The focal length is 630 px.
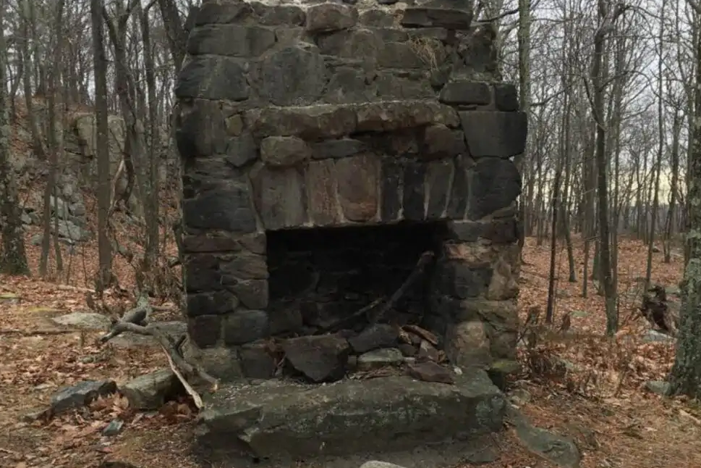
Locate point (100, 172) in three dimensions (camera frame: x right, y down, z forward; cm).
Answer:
(-445, -110, 1122)

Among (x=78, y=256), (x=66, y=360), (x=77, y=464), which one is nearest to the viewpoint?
(x=77, y=464)

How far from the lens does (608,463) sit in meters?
4.14

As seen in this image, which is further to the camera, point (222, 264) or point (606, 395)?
point (606, 395)

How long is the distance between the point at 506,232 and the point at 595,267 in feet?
46.4

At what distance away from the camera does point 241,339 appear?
4390mm

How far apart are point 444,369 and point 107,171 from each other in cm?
873

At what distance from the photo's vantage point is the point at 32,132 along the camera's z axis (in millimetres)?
20496

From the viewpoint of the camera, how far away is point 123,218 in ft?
61.4

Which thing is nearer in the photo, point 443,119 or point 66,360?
point 443,119

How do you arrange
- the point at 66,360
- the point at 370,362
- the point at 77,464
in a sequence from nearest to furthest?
the point at 77,464
the point at 370,362
the point at 66,360

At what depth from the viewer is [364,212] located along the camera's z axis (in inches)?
177

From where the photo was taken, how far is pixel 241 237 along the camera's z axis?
4.32 meters

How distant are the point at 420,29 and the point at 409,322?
2.43m

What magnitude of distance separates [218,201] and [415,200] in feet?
4.58

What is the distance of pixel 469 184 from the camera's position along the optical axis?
15.2 ft

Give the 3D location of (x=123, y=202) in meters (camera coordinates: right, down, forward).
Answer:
(-6.79, -0.94, 18.88)

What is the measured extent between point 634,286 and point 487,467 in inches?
534

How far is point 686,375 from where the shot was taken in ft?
16.9

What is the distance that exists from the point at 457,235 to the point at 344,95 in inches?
51.2

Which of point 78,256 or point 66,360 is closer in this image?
point 66,360

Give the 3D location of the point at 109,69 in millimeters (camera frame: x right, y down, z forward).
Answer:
(-10385, -7064, 27215)

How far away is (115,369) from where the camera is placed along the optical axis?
5764mm
